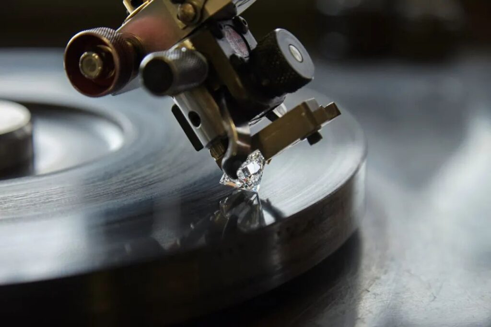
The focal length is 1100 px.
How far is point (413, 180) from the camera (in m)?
0.366
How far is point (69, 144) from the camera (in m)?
0.370
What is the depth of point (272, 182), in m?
0.292
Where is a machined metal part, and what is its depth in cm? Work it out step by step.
Position in the image: (293, 127)
Endpoints: (252, 150), (335, 104)
Apparent size = sqrt((335 - 252)^2 + (150 - 104)^2) = 95 px
Actual size: about 2.3 cm
Distance from the camera = focal length * actual size / apparent size = 1100 * 2.3 / 95 = 26.6 cm
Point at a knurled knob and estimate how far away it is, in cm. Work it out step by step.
Position in the image: (100, 61)
Endpoints: (65, 70), (136, 52)
Apparent size = sqrt((136 - 65)^2 + (70 - 52)^2) = 73 px
Actual size: about 1.7 cm
Distance from the camera = focal length * actual size / apparent size = 1100 * 1.7 / 73 = 25.6 cm
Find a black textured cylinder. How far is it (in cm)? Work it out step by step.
Position in the image: (173, 71)
Endpoints: (141, 76), (207, 65)
Apparent size = sqrt((207 - 141)^2 + (76 - 65)^2) = 67 px
Actual size: about 1.5 cm
Distance from the camera = focal length * actual size / apparent size = 1100 * 1.5 / 67 = 24.6 cm
